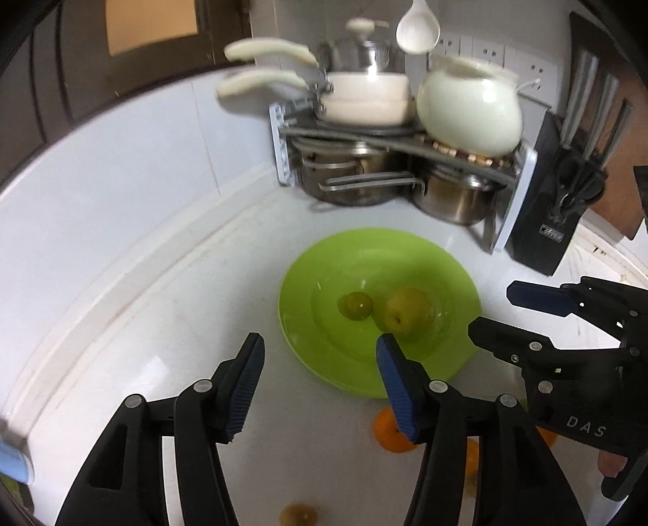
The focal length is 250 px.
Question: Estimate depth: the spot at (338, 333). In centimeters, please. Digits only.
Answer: 24.0

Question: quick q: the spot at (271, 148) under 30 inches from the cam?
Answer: yes

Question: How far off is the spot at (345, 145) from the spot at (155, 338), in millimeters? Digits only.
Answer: 357

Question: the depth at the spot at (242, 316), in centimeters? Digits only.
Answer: 26.6

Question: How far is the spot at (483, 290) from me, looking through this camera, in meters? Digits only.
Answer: 0.271

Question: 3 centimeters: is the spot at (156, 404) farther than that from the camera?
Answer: yes

